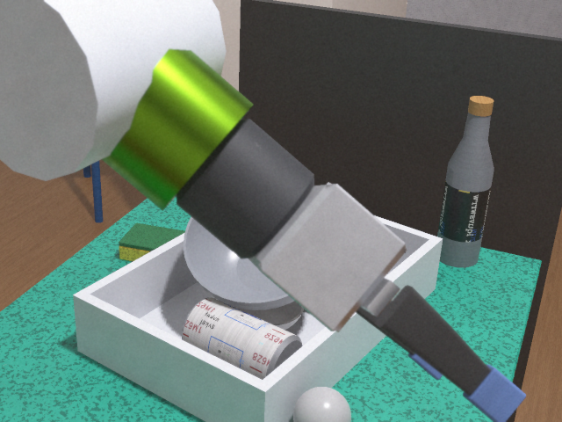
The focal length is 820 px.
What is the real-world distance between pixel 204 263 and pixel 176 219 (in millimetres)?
264

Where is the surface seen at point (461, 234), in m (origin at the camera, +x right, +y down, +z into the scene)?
(0.242, 0.031, 1.103)

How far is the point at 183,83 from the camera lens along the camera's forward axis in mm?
356

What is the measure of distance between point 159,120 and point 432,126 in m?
1.14

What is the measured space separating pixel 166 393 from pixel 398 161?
30.31 inches

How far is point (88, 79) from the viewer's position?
0.32 metres

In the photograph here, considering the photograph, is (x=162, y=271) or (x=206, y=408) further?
(x=162, y=271)

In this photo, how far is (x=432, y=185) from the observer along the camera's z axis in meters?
1.48

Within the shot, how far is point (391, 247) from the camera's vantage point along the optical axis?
0.35 meters

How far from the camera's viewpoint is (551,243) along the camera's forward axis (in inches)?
56.78

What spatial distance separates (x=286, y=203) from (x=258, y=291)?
1.990ft

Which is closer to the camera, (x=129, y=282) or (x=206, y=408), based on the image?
(x=206, y=408)

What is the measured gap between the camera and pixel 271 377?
779mm

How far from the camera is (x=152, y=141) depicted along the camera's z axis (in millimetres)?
353

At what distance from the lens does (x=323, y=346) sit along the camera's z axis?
0.84m

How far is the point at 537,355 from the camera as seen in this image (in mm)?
2244

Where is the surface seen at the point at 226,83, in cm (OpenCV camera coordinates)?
(-2.5, -5.8, 37.4)

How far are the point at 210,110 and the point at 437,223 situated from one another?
119.8 cm

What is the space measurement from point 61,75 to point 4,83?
35mm

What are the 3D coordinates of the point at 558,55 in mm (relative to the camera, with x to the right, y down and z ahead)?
(441, -246, 1309)
